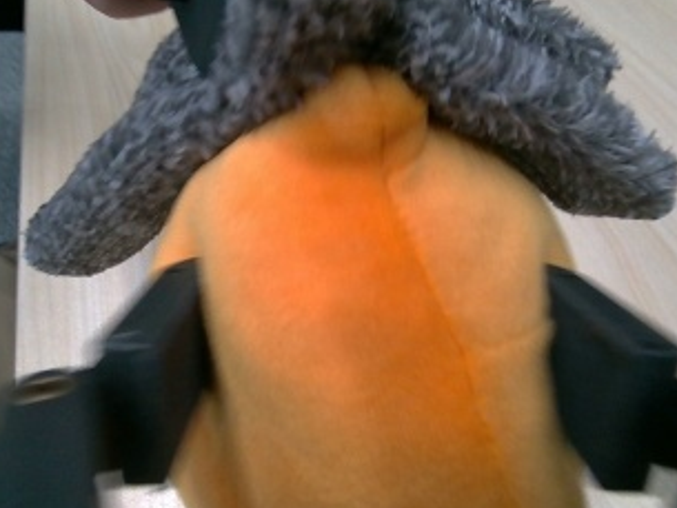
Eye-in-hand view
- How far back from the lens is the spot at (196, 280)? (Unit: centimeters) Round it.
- 8 cm.
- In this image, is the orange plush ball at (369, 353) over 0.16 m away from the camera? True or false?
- False.
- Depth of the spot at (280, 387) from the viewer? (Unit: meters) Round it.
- 0.07 m.
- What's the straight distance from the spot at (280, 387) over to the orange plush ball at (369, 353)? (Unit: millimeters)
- 14 mm.
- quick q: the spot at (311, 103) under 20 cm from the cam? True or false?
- True.
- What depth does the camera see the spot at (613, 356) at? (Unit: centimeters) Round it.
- 7 cm.
